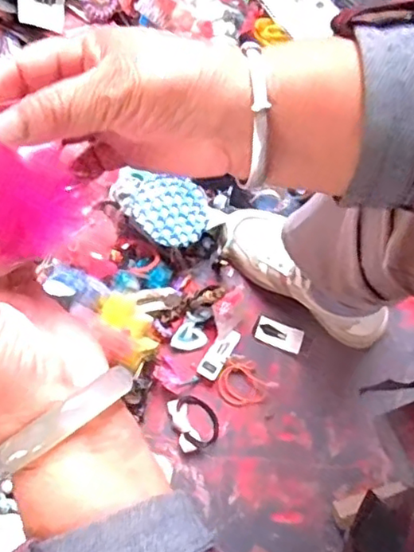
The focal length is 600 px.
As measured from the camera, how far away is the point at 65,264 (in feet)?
2.331

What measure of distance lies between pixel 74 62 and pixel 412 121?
0.155 m

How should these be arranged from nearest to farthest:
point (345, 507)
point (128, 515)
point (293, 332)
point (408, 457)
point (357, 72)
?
point (128, 515)
point (357, 72)
point (408, 457)
point (345, 507)
point (293, 332)

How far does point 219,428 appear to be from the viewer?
760mm

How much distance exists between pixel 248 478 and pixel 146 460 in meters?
0.526

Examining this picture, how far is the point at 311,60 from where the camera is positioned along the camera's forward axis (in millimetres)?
268

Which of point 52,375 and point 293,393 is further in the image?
point 293,393

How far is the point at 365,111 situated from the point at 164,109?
87mm

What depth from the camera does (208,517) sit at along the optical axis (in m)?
0.741

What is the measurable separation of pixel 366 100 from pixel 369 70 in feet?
0.044

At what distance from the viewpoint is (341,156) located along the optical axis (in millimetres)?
288

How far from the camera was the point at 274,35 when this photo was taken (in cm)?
79.7

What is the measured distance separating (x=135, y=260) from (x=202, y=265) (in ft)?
0.298

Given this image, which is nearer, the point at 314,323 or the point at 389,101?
the point at 389,101

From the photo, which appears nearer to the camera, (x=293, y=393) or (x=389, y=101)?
(x=389, y=101)

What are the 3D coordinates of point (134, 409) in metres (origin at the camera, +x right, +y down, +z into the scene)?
(-0.092, 0.170, 0.747)

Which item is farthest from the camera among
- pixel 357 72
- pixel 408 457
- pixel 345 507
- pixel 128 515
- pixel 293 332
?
pixel 293 332

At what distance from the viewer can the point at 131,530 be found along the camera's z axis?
23.6cm

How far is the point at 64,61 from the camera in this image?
282 mm

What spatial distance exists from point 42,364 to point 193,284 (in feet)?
1.823

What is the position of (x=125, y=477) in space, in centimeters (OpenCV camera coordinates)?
(-3.6, 8.8, 25.5)

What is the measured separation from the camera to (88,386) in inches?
10.28

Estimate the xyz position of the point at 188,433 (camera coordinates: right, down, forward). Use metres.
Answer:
(-0.024, 0.201, 0.750)
